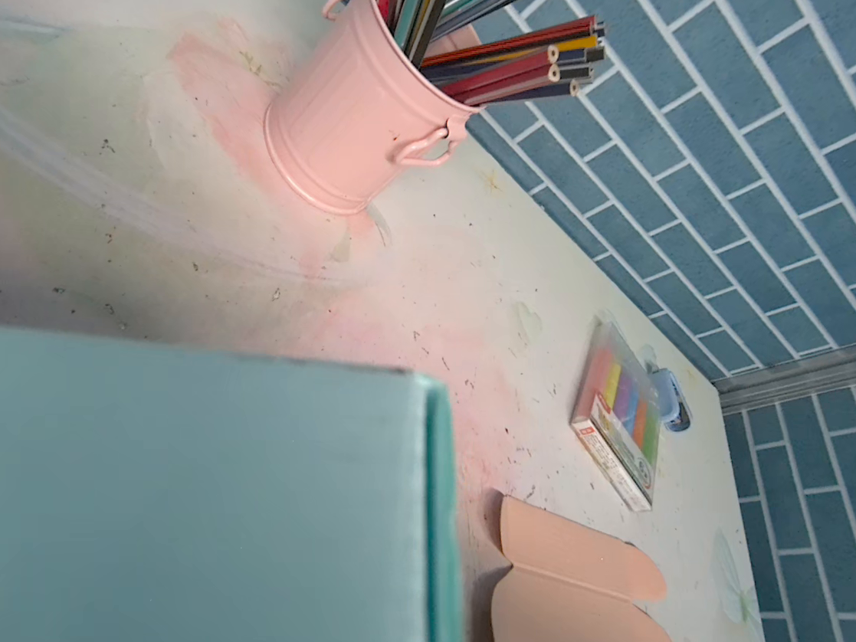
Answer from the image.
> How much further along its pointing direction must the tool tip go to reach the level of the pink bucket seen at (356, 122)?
24.0 centimeters.
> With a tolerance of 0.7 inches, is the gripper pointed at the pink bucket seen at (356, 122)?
Nope.
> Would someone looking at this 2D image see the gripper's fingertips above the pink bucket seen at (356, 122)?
Nope.
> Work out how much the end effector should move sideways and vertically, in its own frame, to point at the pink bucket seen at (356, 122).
0.8 centimeters left, 3.1 centimeters up.
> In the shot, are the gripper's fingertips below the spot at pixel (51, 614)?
Nope.
